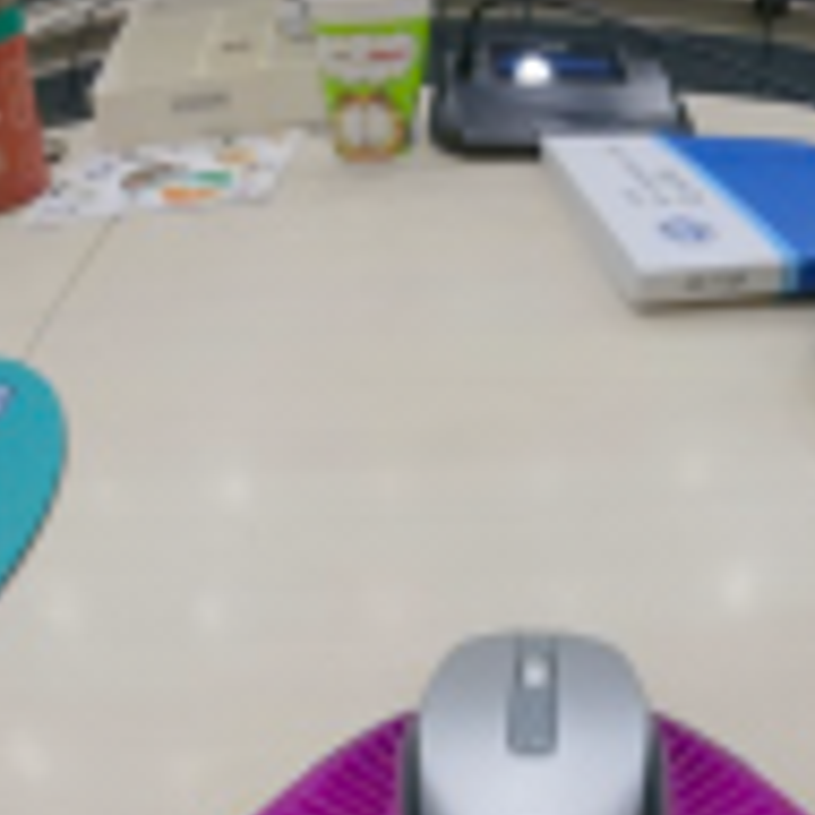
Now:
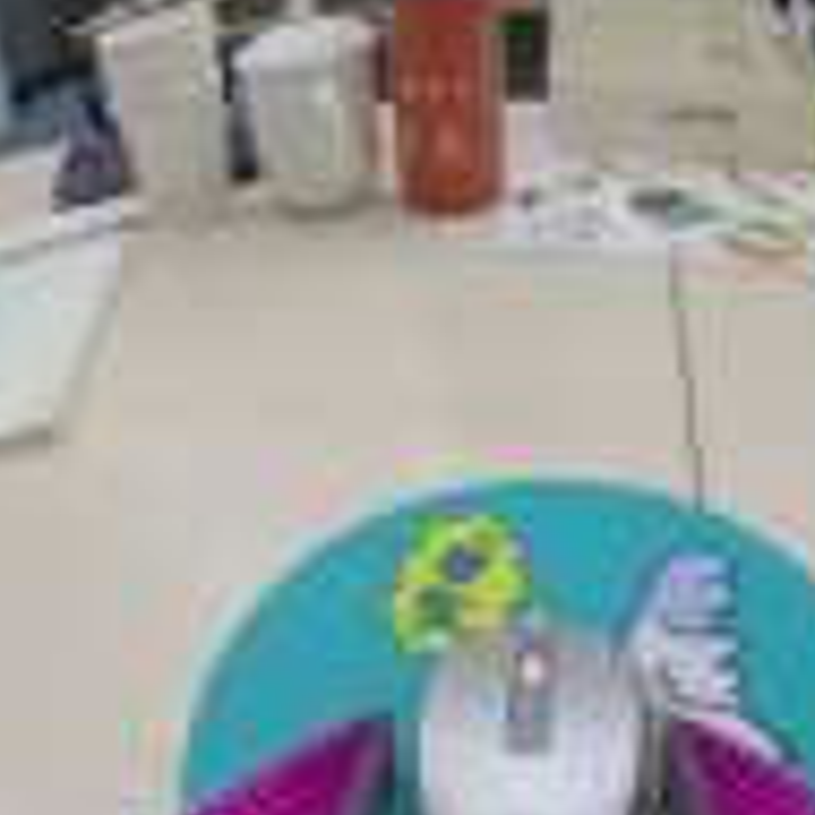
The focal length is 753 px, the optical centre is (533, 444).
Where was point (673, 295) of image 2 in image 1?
[101, 235]
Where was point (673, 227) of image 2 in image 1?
[138, 190]
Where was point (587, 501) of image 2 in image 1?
out of view
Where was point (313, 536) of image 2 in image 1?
out of view
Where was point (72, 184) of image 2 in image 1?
out of view
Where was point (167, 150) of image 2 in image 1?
out of view
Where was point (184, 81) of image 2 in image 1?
out of view
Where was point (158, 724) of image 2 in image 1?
out of view
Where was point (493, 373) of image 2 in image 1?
out of view
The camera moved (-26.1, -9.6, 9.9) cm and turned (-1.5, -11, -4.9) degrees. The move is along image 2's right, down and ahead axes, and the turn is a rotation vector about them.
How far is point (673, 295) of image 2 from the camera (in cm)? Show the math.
Same point in image 1: (101, 235)
Lens distortion: too large to triangulate
Estimated depth ≈ 37.7 cm
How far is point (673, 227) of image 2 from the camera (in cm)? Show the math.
Same point in image 1: (138, 190)
Lens distortion: too large to triangulate
Estimated depth ≈ 42.5 cm
